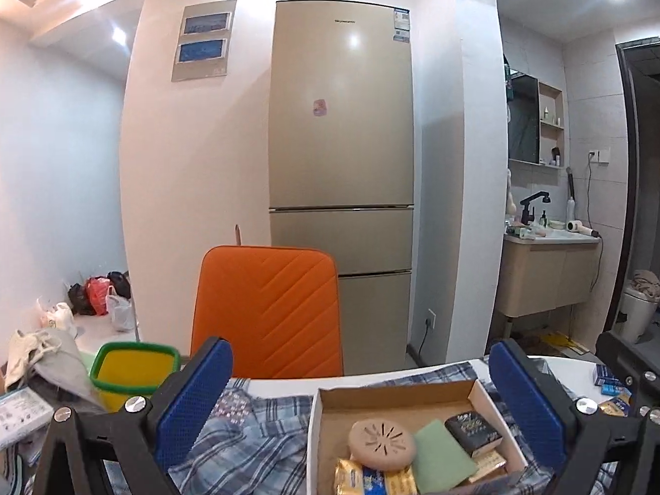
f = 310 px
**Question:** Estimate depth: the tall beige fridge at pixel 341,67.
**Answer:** Roughly 94.2 centimetres.

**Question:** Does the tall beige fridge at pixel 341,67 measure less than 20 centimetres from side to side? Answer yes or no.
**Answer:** No.

